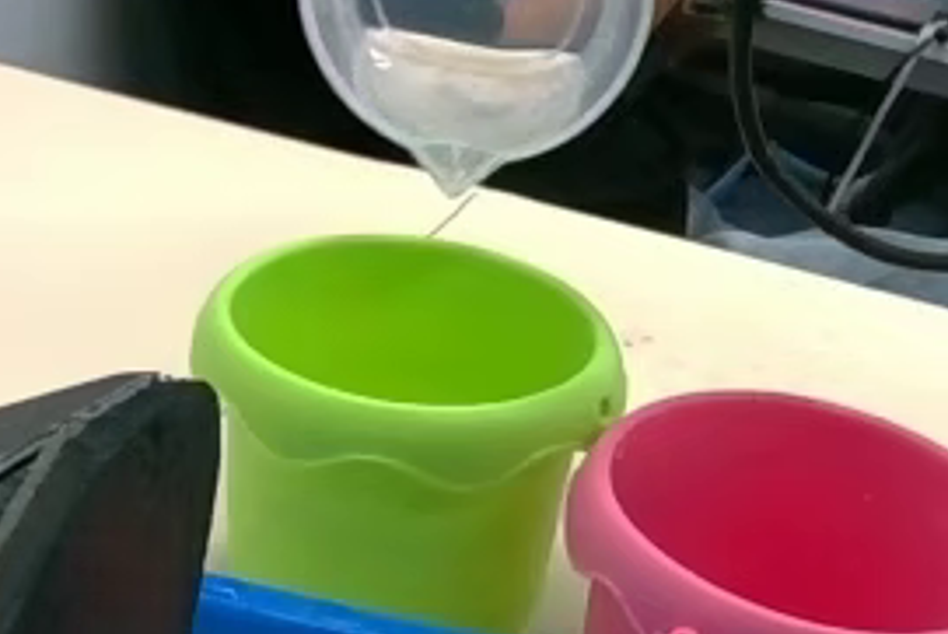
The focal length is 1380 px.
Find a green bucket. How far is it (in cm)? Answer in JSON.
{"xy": [487, 362], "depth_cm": 39.8}
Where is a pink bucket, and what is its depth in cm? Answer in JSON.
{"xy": [799, 555], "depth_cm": 36.6}
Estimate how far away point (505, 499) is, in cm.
33.6
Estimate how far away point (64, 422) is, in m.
0.08
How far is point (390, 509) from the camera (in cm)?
32.9
